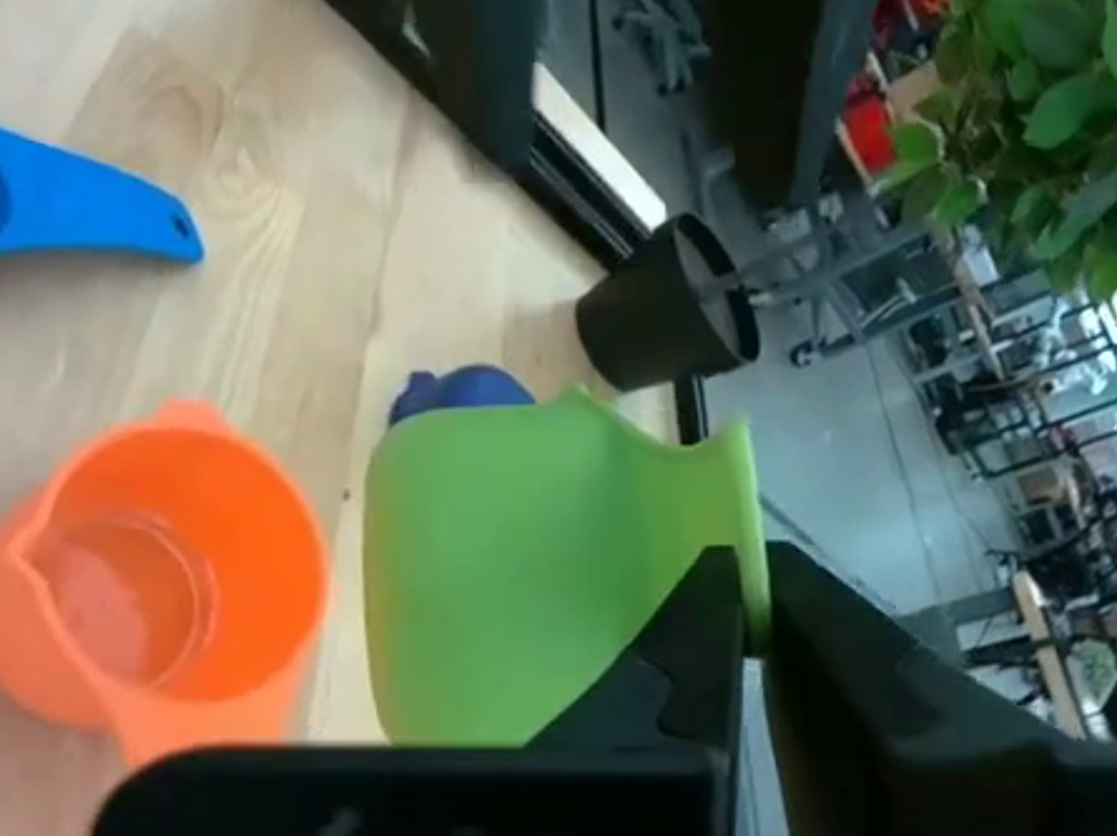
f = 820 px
- How wide is the orange cup where the fingers would close on it? [cm] Leave out the unit.
= 8.3
- depth from camera for the orange cup
[cm] Leave out the unit.
= 25.6
